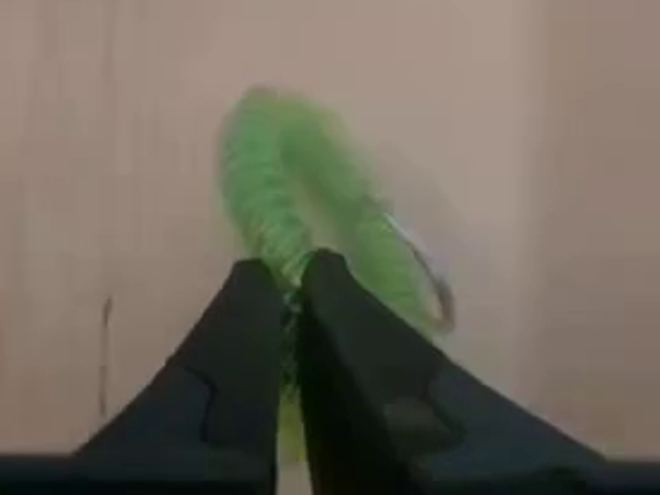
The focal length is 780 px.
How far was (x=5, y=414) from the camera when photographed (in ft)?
0.43

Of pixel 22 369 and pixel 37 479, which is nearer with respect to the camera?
pixel 37 479

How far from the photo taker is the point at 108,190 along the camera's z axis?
5.35 inches

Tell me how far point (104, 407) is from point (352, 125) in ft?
0.22

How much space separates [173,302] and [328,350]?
59mm

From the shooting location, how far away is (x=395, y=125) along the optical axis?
0.14 metres

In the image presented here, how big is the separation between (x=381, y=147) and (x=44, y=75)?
0.06 m

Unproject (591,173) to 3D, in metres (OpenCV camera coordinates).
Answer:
(0.044, -0.013, 0.141)

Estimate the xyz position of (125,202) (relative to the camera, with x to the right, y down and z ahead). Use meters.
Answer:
(-0.037, -0.008, 0.136)

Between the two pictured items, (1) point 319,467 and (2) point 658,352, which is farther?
(2) point 658,352

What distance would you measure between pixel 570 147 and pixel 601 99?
1.0 centimetres

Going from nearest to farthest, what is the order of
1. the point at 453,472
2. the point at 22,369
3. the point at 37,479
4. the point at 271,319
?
the point at 37,479 < the point at 453,472 < the point at 271,319 < the point at 22,369

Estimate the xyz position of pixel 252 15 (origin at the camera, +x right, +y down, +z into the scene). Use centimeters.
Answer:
(-1.4, -4.3, 14.0)

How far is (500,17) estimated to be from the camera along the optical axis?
142 mm

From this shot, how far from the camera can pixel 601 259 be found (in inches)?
5.50

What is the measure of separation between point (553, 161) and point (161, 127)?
6.9 cm

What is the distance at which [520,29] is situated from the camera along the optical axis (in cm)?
14.2

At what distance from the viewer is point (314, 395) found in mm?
88

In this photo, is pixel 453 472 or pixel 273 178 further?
pixel 273 178

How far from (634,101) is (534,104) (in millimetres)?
17

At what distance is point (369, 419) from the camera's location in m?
0.07

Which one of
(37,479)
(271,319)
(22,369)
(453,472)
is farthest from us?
(22,369)

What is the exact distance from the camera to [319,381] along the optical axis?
3.38 inches
